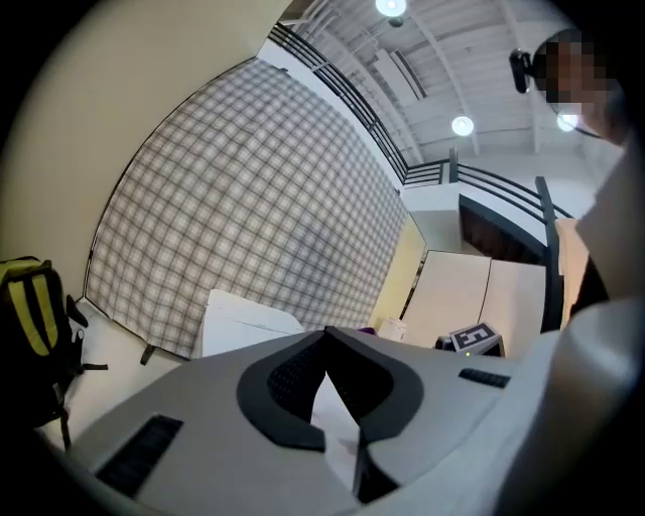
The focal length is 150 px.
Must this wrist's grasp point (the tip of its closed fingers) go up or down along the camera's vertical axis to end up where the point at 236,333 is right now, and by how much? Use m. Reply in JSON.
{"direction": "down", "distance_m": 0.155}

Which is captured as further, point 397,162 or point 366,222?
point 397,162

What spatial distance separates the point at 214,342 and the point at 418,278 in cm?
237.6

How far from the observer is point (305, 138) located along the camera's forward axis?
2.458 ft

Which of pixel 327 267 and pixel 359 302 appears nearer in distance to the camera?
pixel 327 267

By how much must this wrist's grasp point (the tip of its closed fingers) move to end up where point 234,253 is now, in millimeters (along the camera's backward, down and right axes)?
(-534, -77, -411)

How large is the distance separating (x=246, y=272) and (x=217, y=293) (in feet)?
0.650

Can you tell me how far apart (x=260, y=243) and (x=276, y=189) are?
11.12 inches

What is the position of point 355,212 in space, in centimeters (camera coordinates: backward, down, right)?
(-104.1, -33.0, 23.7)

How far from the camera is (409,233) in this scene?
162.4cm

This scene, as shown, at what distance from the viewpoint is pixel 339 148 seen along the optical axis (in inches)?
34.41

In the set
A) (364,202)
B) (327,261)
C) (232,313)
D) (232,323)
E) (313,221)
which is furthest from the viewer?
(364,202)

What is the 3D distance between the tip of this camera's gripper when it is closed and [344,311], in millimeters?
1102

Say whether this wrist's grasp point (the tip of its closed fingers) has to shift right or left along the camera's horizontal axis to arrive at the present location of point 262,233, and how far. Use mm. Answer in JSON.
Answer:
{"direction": "left", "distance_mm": 295}

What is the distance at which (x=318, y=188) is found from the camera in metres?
0.843

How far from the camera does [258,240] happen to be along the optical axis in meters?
0.698

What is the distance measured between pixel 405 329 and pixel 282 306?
50.20 inches

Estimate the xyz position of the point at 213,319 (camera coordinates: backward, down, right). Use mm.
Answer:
(-350, 170, -299)

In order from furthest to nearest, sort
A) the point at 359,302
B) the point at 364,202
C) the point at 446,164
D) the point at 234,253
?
the point at 446,164
the point at 359,302
the point at 364,202
the point at 234,253

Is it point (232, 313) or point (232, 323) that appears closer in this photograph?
point (232, 323)

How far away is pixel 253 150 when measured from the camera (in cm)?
62.6

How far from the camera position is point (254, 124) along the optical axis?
0.601 m

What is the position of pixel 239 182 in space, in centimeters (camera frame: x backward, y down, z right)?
(-61.8, -35.5, -38.6)

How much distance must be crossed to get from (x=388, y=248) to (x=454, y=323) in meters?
1.286

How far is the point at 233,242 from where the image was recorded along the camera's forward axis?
0.637m

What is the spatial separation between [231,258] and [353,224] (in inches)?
31.22

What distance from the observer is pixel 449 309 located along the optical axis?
4.938 ft
